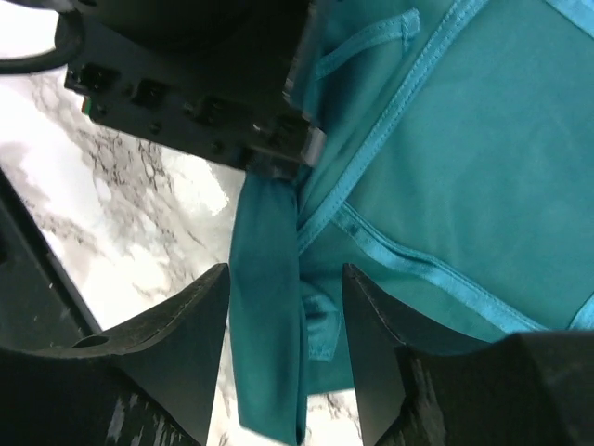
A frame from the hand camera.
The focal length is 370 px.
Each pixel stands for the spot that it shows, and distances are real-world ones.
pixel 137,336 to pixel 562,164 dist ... 21.8 cm
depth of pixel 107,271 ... 20.5 cm
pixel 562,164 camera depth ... 19.3 cm
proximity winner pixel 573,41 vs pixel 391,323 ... pixel 391,323
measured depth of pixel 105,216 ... 20.0 cm
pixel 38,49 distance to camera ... 18.7 cm
